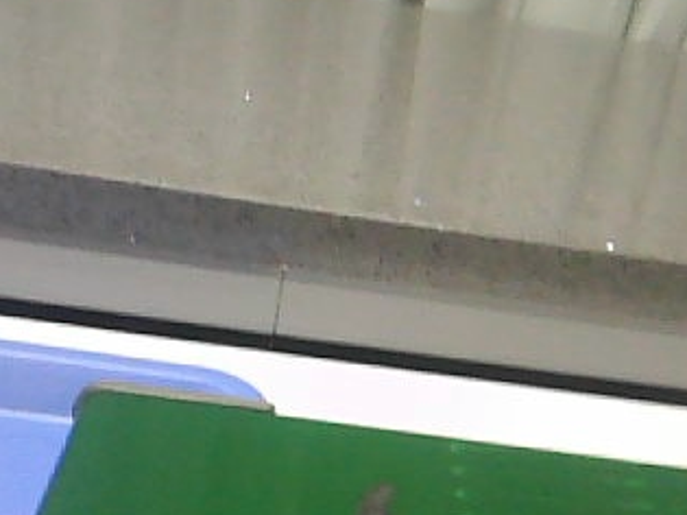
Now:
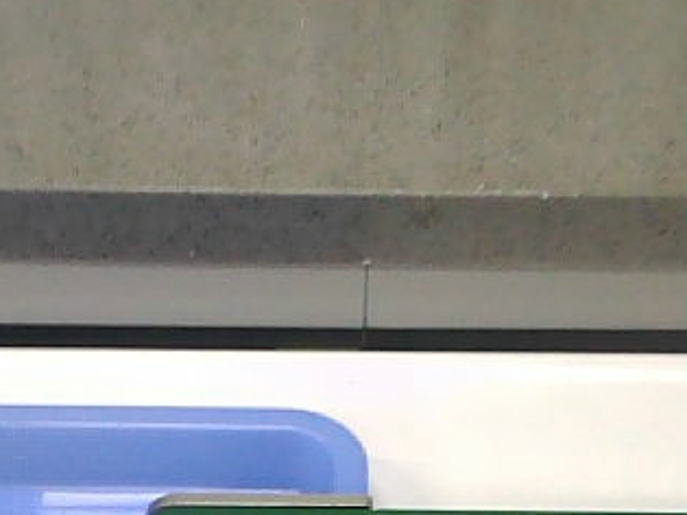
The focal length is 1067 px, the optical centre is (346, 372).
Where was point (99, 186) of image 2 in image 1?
[60, 168]
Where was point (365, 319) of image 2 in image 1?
[275, 325]
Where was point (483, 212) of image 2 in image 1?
[387, 235]
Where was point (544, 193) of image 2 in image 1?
[439, 226]
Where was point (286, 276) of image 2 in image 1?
[212, 274]
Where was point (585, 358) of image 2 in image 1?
[461, 384]
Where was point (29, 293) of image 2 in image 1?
out of view
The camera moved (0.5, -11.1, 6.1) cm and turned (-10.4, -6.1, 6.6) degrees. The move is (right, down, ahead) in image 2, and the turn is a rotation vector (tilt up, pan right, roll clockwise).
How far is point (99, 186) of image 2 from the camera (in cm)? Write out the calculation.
In image 1: (60, 168)
Lens distortion: small
Without the rotation = (60, 168) rotated by (10.4, 6.1, -6.6) degrees = (135, -5)
Disparity in y = -5 - 186 = -191 px
Pixels from centre = -5 - 372 = -377 px
Depth = (focal length · move down - pixels from centre · move ahead) / disparity = (1067 · (-11.1) - (-377) · 6.1) / (-191) = (-11843.7 - (-2299.7)) / (-191) = -9544 / (-191) = 50.0 cm
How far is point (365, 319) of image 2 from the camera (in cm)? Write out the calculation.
In image 1: (275, 325)
Lens distortion: small
Without the rotation = (275, 325) rotated by (10.4, 6.1, -6.6) degrees = (372, 130)
Disparity in y = 130 - 319 = -189 px
Pixels from centre = 130 - 372 = -242 px
Depth = (focal length · move down - pixels from centre · move ahead) / disparity = (1067 · (-11.1) - (-242) · 6.1) / (-189) = (-11843.7 - (-1476.2)) / (-189) = -10367.5 / (-189) = 54.9 cm
